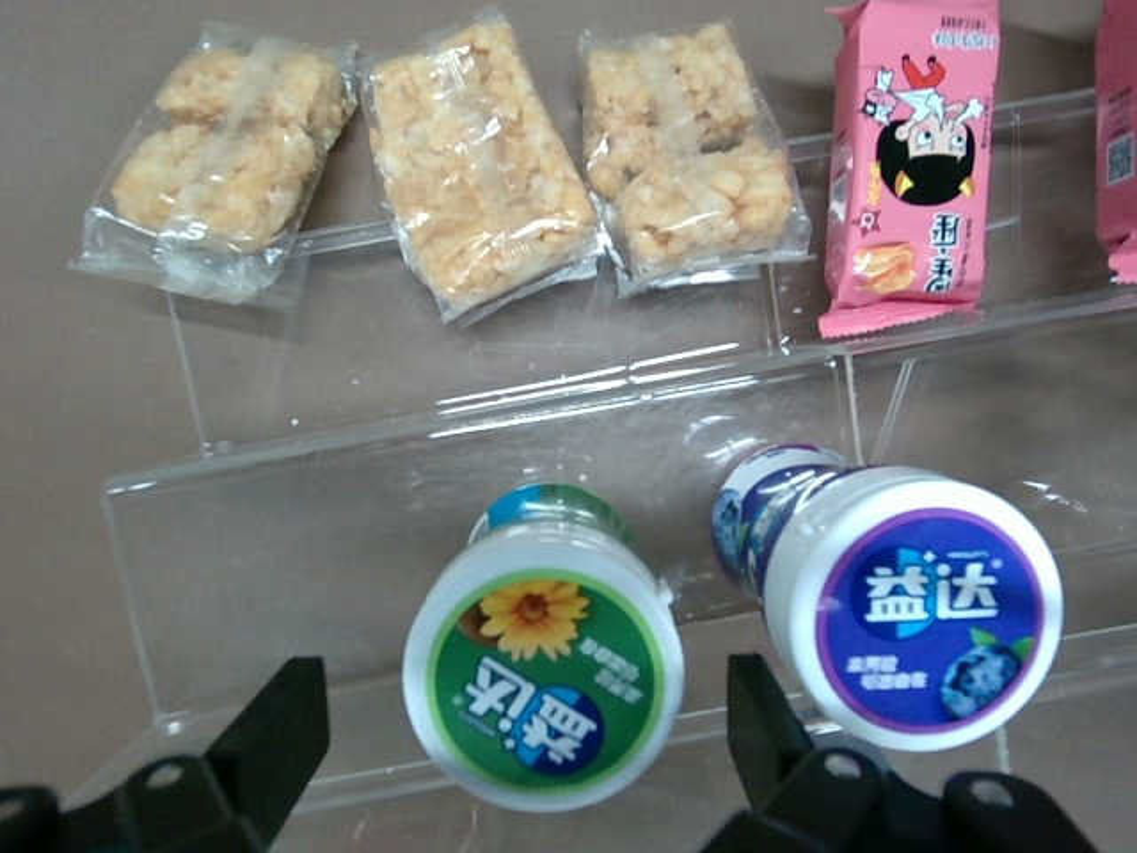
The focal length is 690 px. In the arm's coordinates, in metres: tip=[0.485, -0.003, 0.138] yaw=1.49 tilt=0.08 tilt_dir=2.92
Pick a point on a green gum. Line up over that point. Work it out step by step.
Green gum: pixel (542, 667)
Going straight down, the gripper lands at: (533, 662)
Offset right in the image ≈ 0.003 m
Offset up in the image ≈ 0.009 m
Image right, in the arm's axes = (cos(yaw), sin(yaw)) = (cos(1.49), sin(1.49)) = (0.081, 0.997)
Image up, in the arm's axes = (-sin(yaw), cos(yaw)) = (-0.997, 0.081)
Move = offset right × image right + offset up × image up = 0.003 × (0.081, 0.997) + 0.009 × (-0.997, 0.081) = (-0.009, 0.004) m
Goal = tip + move = (0.485, -0.003) + (-0.009, 0.004) = (0.476, 0.001) m
Length of the move = √((-0.009)² + 0.004²) = 0.010 m
Lined up already (within 0.02 m)? 0.010 < 0.02, so yes
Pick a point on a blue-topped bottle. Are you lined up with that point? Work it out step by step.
Blue-topped bottle: pixel (912, 605)
Going straight down, the gripper lands at: (533, 662)
Offset right in the image ≈ 0.075 m
Offset up in the image ≈ 0.019 m
Image right, in the arm's axes = (cos(yaw), sin(yaw)) = (cos(1.49), sin(1.49)) = (0.081, 0.997)
Image up, in the arm's axes = (-sin(yaw), cos(yaw)) = (-0.997, 0.081)
Move = offset right × image right + offset up × image up = 0.075 × (0.081, 0.997) + 0.019 × (-0.997, 0.081) = (-0.013, 0.076) m
Goal = tip + move = (0.485, -0.003) + (-0.013, 0.076) = (0.472, 0.073) m
Length of the move = √((-0.013)² + 0.076²) = 0.077 m
Lined up (within 0.02 m)? 0.077 ≥ 0.02, so no
